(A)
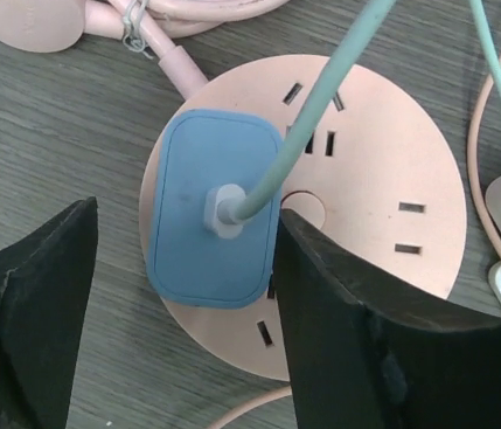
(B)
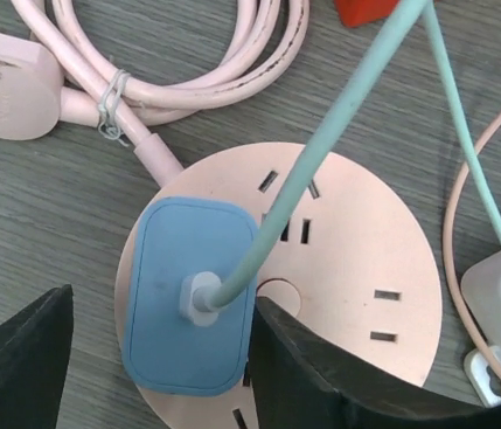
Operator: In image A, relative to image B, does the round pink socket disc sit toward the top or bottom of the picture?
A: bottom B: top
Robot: B
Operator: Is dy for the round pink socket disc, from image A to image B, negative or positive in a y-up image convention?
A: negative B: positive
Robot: A
